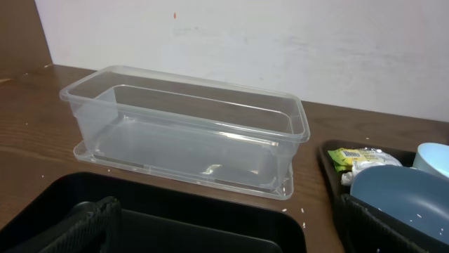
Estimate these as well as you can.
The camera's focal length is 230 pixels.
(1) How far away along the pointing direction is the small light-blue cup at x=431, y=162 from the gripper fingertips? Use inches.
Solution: About 8.4 in.
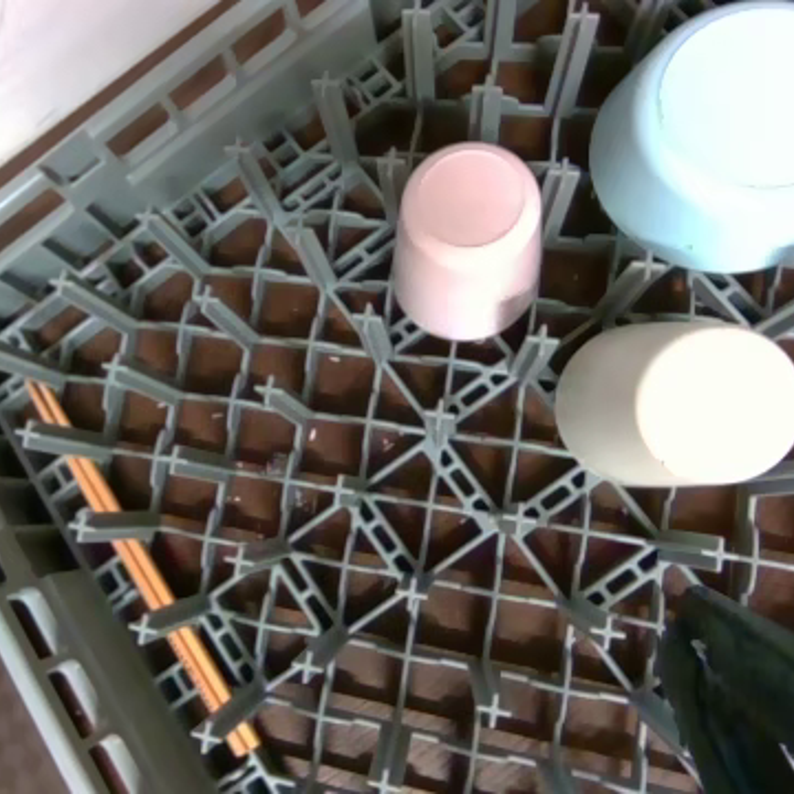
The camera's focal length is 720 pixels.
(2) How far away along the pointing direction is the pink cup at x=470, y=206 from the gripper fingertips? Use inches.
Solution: About 9.0 in.
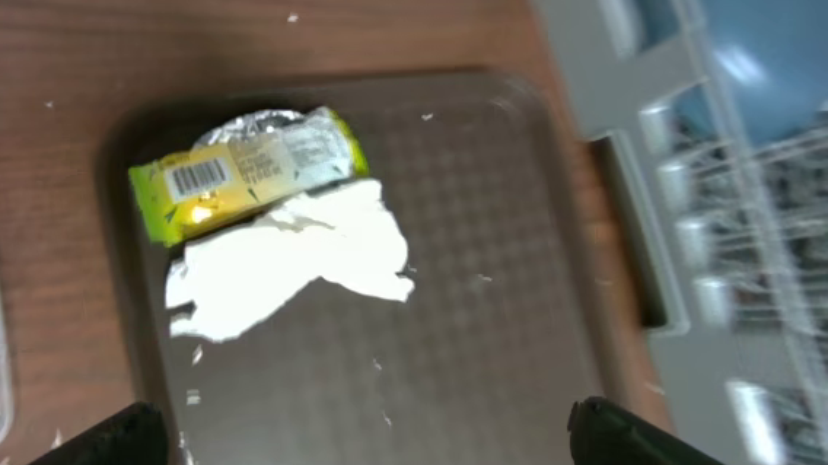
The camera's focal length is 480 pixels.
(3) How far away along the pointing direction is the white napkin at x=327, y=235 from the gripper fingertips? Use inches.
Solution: About 6.9 in.
